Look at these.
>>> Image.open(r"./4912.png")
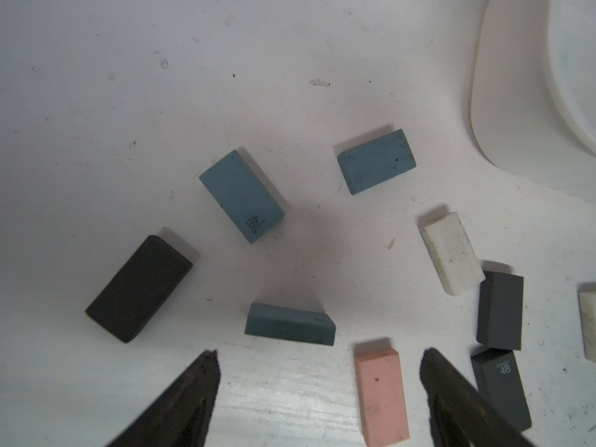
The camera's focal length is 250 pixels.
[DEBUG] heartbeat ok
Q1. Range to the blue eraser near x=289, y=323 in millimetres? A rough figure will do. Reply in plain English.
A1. Along the camera's viewing axis, the blue eraser near x=289, y=323 is 123mm out.

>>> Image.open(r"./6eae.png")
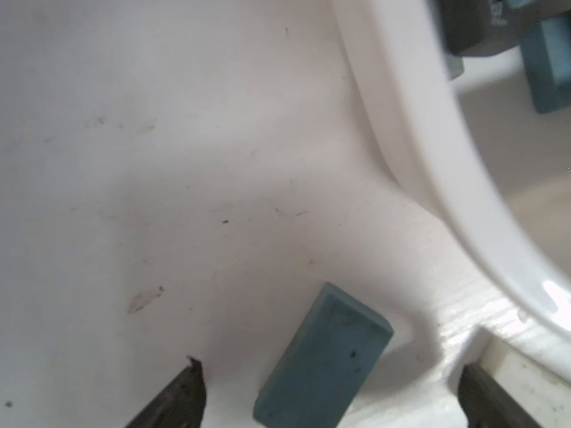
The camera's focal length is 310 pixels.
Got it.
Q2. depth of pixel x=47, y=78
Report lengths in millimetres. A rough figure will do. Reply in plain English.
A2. The range from the camera to pixel x=47, y=78 is 99mm.

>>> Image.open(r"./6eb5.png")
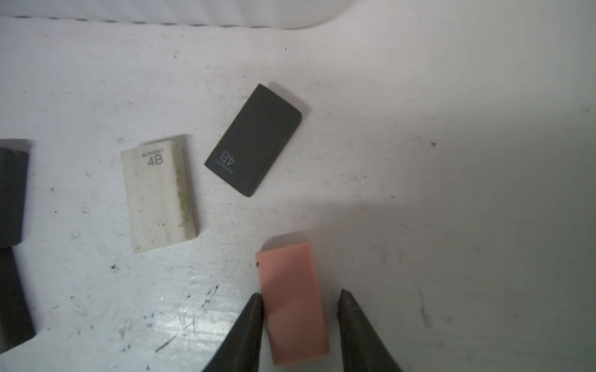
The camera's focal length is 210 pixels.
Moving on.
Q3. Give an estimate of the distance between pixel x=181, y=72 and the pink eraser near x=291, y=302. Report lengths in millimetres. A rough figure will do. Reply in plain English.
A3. The segment joining pixel x=181, y=72 and the pink eraser near x=291, y=302 has a length of 118mm.

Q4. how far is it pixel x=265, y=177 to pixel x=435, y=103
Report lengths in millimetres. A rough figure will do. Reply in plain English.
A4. The distance separating pixel x=265, y=177 and pixel x=435, y=103 is roughly 91mm.

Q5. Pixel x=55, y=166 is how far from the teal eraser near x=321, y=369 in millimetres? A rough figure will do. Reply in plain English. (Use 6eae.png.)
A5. The distance of the teal eraser near x=321, y=369 from pixel x=55, y=166 is about 98mm.

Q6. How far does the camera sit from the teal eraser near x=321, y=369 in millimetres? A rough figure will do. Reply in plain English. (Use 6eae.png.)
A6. The teal eraser near x=321, y=369 lies at roughly 93mm from the camera.

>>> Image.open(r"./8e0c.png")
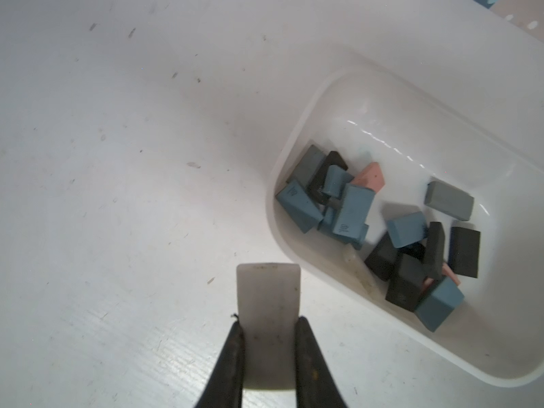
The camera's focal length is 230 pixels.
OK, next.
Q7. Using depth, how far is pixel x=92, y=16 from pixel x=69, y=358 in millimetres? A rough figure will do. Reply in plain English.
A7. The estimated distance from pixel x=69, y=358 to pixel x=92, y=16 is 313mm.

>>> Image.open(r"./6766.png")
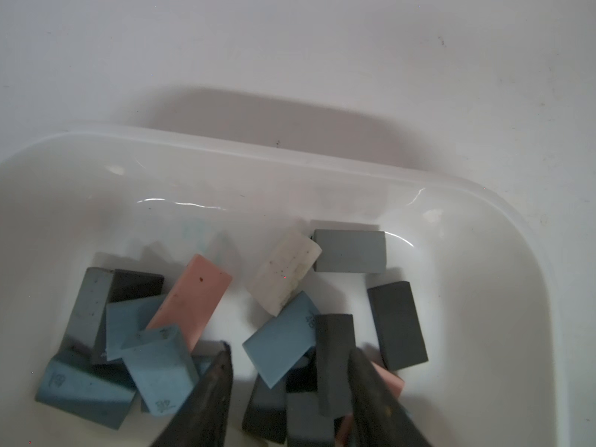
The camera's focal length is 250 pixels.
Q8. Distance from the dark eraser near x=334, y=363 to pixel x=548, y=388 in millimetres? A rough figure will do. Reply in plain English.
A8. The actual distance between pixel x=548, y=388 and the dark eraser near x=334, y=363 is close to 87mm.

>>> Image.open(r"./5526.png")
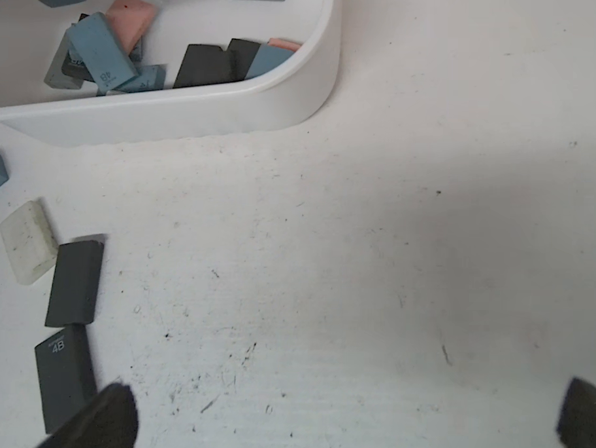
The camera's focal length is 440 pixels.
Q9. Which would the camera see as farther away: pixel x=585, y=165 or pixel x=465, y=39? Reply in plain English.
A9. Of pixel x=585, y=165 and pixel x=465, y=39, the more distant from the viewpoint is pixel x=465, y=39.

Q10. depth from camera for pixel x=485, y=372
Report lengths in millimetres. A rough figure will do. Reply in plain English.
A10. Relative to the camera, pixel x=485, y=372 sits at a depth of 209mm.

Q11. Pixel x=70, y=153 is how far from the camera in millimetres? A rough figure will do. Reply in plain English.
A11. Relative to the camera, pixel x=70, y=153 sits at a depth of 325mm.

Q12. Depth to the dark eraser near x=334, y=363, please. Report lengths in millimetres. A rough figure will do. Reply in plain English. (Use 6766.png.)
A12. Along the camera's viewing axis, the dark eraser near x=334, y=363 is 140mm out.

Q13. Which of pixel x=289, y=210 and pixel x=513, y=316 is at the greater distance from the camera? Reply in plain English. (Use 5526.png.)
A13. Of pixel x=289, y=210 and pixel x=513, y=316, the one sitting further away is pixel x=289, y=210.

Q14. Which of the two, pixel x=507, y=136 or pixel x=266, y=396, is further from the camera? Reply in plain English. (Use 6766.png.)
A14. Of the pair pixel x=507, y=136 and pixel x=266, y=396, the one farther out is pixel x=507, y=136.

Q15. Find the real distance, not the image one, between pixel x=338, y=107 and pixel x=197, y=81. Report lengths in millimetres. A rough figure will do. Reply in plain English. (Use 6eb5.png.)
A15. A straight line from pixel x=338, y=107 to pixel x=197, y=81 would be 74mm long.

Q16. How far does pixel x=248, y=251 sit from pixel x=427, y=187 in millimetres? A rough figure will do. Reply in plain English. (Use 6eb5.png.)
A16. Pixel x=427, y=187 and pixel x=248, y=251 are 91mm apart.

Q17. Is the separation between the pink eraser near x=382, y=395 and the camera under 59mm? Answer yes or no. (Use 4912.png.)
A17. no

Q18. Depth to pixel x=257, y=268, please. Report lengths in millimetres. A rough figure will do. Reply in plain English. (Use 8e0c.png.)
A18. Pixel x=257, y=268 is at a depth of 90mm.

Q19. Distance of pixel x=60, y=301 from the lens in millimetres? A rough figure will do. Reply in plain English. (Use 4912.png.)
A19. The camera sees pixel x=60, y=301 at a depth of 137mm.

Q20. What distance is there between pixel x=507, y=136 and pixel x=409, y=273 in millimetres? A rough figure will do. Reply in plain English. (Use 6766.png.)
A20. Between pixel x=507, y=136 and pixel x=409, y=273, the distance is 124mm.

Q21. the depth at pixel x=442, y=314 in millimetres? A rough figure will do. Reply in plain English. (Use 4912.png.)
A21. The distance from the camera to pixel x=442, y=314 is 155mm.

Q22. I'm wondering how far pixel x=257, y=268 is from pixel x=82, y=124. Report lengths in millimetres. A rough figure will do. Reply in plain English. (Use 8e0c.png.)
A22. The distance from pixel x=82, y=124 to pixel x=257, y=268 is 244mm.

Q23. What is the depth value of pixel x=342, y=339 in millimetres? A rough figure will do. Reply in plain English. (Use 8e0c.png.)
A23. Relative to the camera, pixel x=342, y=339 sits at a depth of 223mm.

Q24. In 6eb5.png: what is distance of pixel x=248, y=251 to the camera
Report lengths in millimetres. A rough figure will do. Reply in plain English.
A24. Pixel x=248, y=251 lies at roughly 102mm from the camera.

